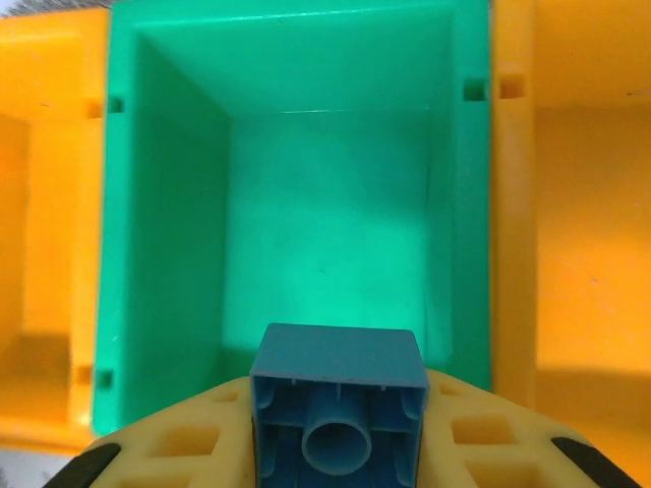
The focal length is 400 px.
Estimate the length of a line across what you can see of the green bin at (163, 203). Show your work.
True size ≈ 11.8 cm
Edges: (103, 218), (488, 218)
Size in pixels = 488 − 103 = 385 px
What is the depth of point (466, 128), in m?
0.111
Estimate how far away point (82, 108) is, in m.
0.132
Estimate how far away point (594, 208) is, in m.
0.173
